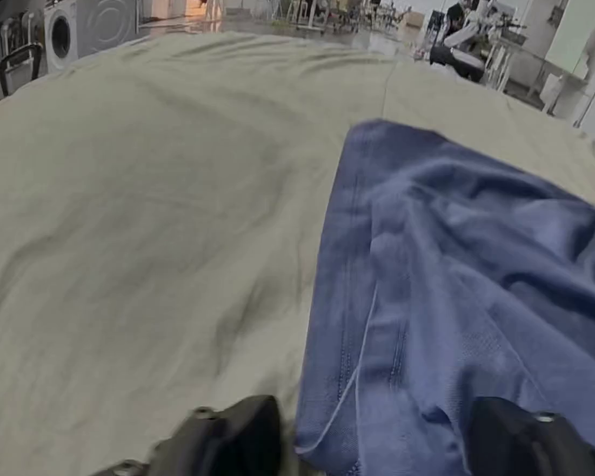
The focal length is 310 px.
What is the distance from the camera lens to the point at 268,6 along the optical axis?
527.4 cm

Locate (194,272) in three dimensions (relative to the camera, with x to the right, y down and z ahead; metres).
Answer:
(-0.054, 0.017, 0.157)

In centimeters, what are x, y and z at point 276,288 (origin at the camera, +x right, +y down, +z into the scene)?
(-1.1, 2.5, 15.1)

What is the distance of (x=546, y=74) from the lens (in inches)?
123.36

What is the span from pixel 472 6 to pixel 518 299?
4.251 m

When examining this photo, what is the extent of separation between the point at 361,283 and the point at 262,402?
8.1cm

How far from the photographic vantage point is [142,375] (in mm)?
115

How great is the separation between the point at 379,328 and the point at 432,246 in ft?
0.209

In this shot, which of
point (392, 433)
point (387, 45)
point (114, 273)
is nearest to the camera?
point (392, 433)

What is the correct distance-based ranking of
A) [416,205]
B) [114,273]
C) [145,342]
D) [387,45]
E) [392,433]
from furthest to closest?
[387,45] → [416,205] → [114,273] → [145,342] → [392,433]

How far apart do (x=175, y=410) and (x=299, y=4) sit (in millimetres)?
6329

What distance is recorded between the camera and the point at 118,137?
0.265 meters

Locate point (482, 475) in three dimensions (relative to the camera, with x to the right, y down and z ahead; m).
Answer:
(0.063, 0.088, 0.075)

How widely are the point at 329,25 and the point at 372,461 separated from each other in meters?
6.191

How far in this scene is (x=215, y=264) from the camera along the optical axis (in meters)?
0.161

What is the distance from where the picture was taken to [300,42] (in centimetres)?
71.0

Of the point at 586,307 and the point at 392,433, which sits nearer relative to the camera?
the point at 392,433

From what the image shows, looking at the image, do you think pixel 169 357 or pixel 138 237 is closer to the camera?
pixel 169 357

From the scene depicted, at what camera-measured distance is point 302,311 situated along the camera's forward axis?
142mm

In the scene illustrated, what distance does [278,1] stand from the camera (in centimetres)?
516.4

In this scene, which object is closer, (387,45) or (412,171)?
(412,171)

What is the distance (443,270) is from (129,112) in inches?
14.02

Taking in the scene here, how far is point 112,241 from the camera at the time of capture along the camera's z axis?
17.0cm
